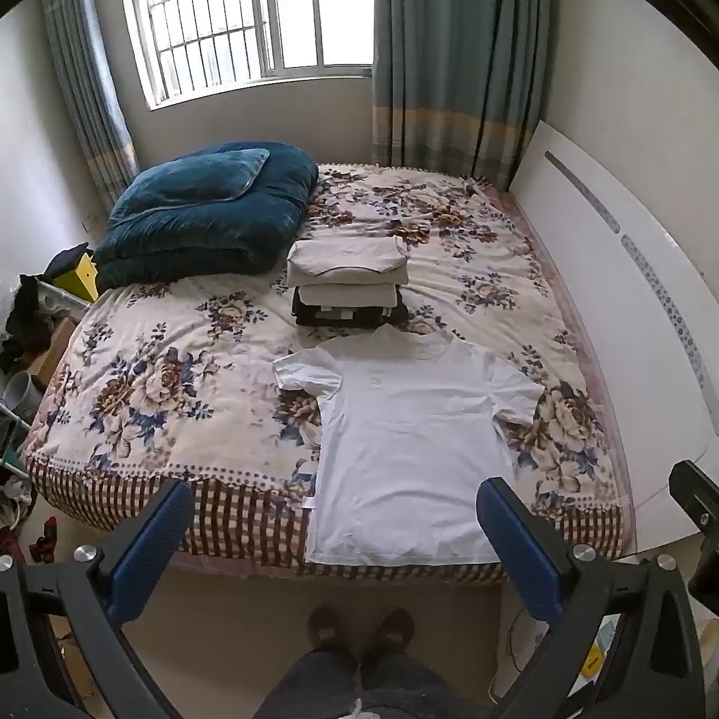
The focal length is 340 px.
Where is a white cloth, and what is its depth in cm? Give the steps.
Location: (326, 296)
Edge pixels: (298, 295), (396, 295)
Span in pixels = 396 - 298 = 98 px
Actual span ≈ 25.3 cm
Distance = focal length * actual span / span in pixels = 340 * 25.3 / 98 = 87.8 cm
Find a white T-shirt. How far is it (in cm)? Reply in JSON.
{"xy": [407, 406], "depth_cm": 82.8}
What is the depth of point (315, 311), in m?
0.925
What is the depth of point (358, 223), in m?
1.223
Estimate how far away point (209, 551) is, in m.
0.677
